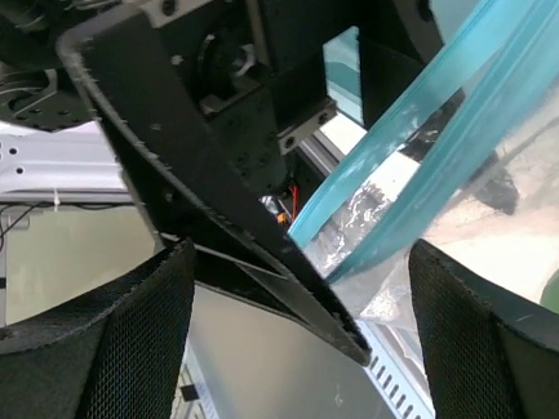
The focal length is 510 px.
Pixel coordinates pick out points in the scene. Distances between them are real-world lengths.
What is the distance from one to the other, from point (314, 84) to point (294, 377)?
48.2 cm

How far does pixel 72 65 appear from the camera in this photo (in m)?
0.122

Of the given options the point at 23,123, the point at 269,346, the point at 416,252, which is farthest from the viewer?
the point at 269,346

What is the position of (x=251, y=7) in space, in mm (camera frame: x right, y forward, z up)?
(-9, 165, 67)

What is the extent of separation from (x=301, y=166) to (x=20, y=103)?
37.0cm

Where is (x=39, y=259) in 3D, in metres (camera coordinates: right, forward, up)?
(-0.769, 1.660, -0.160)

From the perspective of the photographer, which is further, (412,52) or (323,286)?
(412,52)

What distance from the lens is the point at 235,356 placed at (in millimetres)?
764

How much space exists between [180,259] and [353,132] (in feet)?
1.407

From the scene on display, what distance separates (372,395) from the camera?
1.638 feet

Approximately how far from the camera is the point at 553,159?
331mm

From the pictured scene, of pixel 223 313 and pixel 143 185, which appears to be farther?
pixel 223 313

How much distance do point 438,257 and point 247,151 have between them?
9.2 centimetres

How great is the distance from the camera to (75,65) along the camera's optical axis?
121 mm

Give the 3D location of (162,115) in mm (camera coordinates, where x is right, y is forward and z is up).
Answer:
(-31, 135, 25)

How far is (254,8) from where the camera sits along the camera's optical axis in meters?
0.164

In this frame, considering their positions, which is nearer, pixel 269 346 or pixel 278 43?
pixel 278 43

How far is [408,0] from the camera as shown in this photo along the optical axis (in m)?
0.174

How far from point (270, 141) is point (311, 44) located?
4.0 cm

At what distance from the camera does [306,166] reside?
584 mm

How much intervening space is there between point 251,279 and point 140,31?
0.094 m

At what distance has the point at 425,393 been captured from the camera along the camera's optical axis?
1.445 ft

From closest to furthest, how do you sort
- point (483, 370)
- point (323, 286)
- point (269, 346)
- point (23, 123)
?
point (483, 370) < point (323, 286) < point (23, 123) < point (269, 346)
